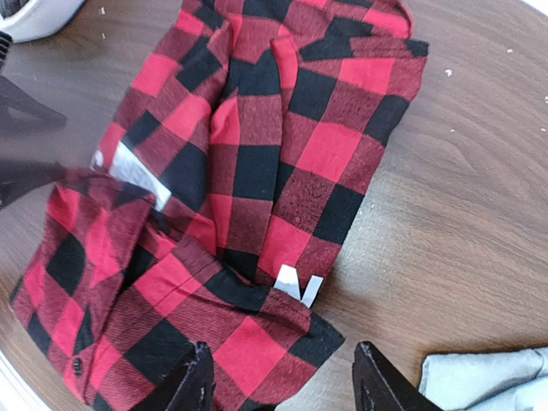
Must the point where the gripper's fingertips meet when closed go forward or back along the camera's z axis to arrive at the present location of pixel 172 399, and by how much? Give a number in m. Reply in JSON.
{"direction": "back", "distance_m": 0.035}

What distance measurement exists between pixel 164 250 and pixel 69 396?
27.3 cm

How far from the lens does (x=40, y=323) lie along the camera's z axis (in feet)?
0.540

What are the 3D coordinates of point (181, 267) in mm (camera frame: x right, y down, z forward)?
(-63, 41, 179)

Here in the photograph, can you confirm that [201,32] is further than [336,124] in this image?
Yes

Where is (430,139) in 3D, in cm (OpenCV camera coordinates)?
(11.7, -5.0, 19.9)

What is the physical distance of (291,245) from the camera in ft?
0.619

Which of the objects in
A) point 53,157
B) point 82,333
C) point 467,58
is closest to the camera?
point 82,333

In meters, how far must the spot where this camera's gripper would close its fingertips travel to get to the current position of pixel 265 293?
0.088

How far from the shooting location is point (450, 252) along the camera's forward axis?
0.188 meters

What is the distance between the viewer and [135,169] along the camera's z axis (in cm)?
20.2

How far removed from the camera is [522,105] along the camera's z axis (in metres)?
0.185

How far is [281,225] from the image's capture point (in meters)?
0.198

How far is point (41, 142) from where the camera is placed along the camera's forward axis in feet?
0.888

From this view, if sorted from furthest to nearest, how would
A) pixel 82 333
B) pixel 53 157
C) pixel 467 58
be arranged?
pixel 53 157 → pixel 467 58 → pixel 82 333

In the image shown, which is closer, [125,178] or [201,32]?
[125,178]

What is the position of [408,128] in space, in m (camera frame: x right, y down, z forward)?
(0.100, -0.057, 0.202)

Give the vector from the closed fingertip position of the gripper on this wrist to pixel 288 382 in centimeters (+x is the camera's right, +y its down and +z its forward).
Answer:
(0.4, 4.8, 5.4)

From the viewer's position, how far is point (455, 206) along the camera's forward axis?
191 mm

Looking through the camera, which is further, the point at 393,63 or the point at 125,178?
the point at 125,178

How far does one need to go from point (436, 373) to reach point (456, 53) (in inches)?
10.32

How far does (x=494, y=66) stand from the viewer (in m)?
0.193

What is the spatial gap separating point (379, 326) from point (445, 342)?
0.058 m

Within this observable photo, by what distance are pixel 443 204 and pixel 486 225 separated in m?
0.043

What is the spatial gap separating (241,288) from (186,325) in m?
0.047

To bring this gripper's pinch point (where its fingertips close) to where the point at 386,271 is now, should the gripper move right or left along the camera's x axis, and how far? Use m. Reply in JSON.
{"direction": "right", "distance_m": 0.076}
